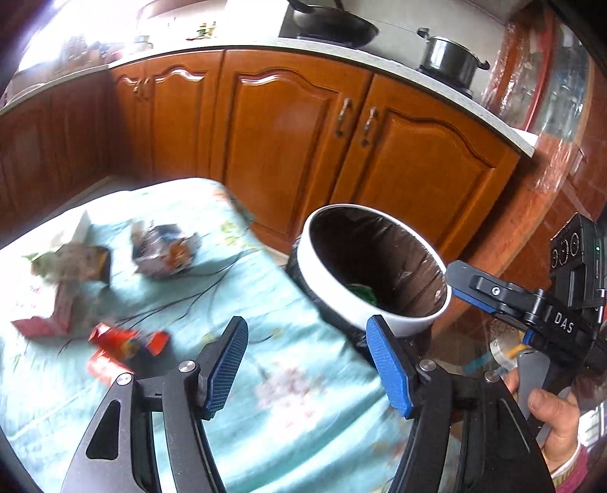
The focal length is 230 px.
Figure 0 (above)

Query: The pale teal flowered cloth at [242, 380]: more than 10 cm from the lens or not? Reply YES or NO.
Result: YES
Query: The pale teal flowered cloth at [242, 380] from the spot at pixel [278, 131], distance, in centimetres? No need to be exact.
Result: Approx. 63 cm
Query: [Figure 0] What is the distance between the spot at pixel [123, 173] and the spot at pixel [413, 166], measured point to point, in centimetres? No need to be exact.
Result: Approx. 143 cm
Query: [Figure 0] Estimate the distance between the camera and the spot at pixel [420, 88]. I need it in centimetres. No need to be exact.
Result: Approx. 38 cm
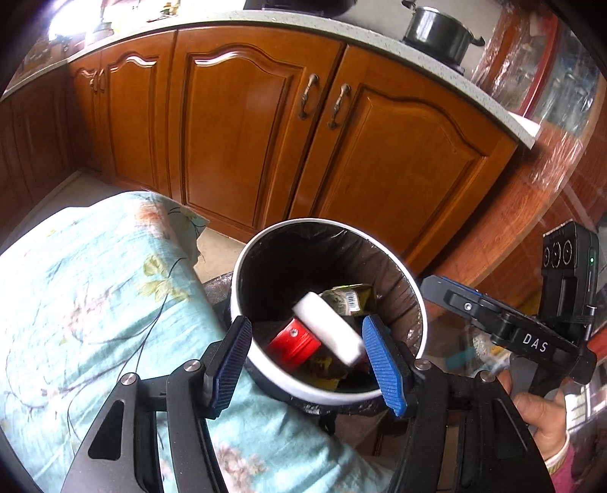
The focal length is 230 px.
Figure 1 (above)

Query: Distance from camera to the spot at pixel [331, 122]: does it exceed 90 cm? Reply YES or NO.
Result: NO
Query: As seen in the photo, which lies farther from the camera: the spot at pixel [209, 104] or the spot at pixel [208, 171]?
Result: The spot at pixel [208, 171]
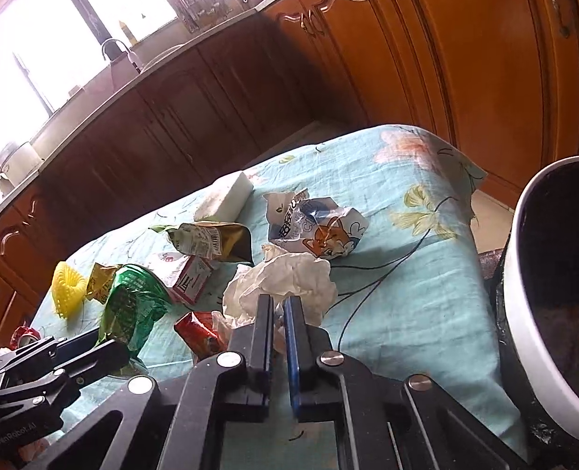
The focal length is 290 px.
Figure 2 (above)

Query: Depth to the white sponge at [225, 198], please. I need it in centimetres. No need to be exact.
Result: Approx. 32 cm
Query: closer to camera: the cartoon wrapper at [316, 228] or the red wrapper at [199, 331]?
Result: The red wrapper
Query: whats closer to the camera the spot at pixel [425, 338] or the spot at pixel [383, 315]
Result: The spot at pixel [425, 338]
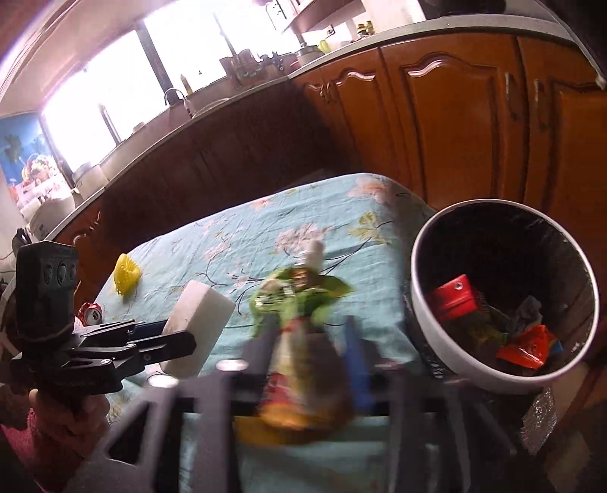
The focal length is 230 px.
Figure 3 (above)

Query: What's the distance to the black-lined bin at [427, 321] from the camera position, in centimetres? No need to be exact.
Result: Approx. 14 cm
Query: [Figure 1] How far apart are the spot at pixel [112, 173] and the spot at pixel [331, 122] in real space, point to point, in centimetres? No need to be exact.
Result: Approx. 110 cm
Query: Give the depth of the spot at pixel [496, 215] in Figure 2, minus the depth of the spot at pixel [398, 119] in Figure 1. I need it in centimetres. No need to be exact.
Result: 26 cm
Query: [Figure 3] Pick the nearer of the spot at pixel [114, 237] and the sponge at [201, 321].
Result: The sponge at [201, 321]
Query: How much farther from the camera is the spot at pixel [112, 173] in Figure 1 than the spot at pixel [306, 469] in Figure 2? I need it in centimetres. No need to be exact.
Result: 70 cm
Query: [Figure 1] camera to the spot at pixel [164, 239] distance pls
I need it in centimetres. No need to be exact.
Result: Approx. 25 cm
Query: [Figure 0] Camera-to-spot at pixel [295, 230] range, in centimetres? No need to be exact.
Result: Approx. 76 cm
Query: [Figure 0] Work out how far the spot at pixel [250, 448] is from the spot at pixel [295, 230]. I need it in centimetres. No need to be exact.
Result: Approx. 67 cm
